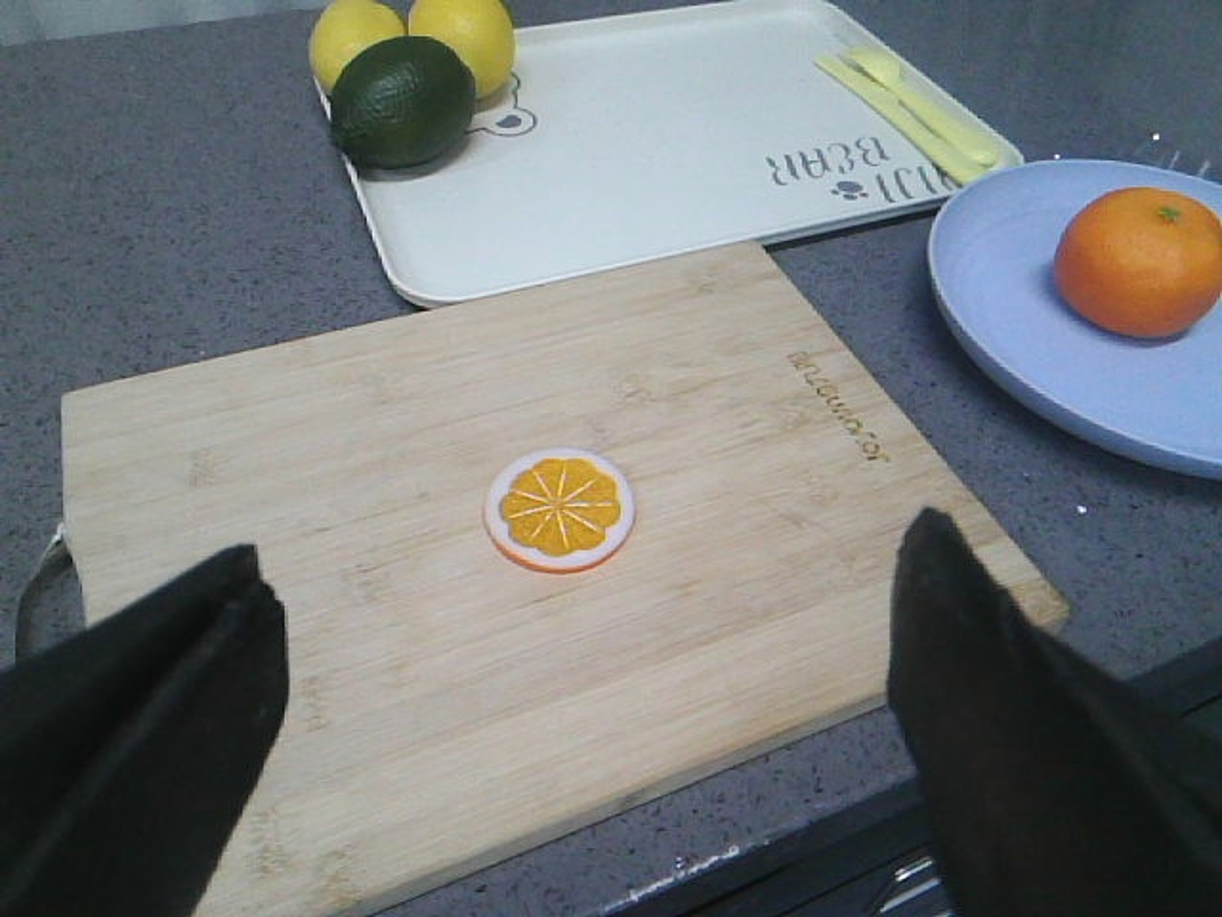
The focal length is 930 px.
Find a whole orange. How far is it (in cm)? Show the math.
Location: (1138, 253)
Endpoints: (1137, 188), (1137, 337)
Size in pixels = 337 - 188 = 149 px
Physical size: about 6.9 cm
Distance = focal length * physical size / size in pixels = 930 * 6.9 / 149 = 43.1 cm
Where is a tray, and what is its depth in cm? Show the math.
Location: (663, 132)
Endpoints: (355, 191), (854, 96)
Size in pixels = sqrt((854 - 355)^2 + (191 - 96)^2) = 508 px
Physical size: about 32.4 cm
Distance = focal length * physical size / size in pixels = 930 * 32.4 / 508 = 59.3 cm
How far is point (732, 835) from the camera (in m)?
0.290
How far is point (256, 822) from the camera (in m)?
0.276
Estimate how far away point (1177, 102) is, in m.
0.631
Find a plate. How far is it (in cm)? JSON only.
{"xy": [1142, 400], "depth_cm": 42.6}
